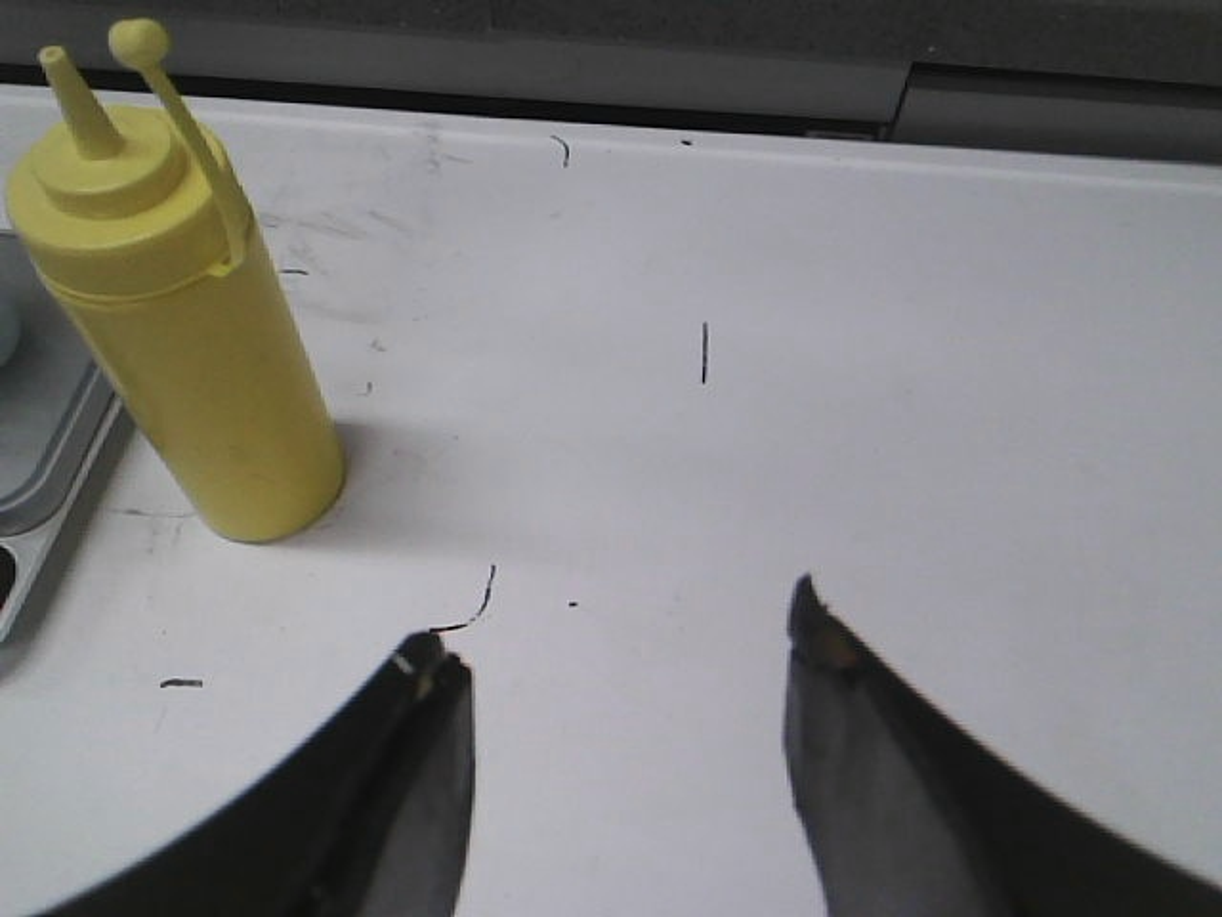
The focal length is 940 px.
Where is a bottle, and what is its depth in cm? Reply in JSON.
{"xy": [128, 209], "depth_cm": 25.6}
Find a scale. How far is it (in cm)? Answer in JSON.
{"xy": [62, 409], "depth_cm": 37.5}
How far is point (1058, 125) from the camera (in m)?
0.53
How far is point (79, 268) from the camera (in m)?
0.26
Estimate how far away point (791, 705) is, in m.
0.11
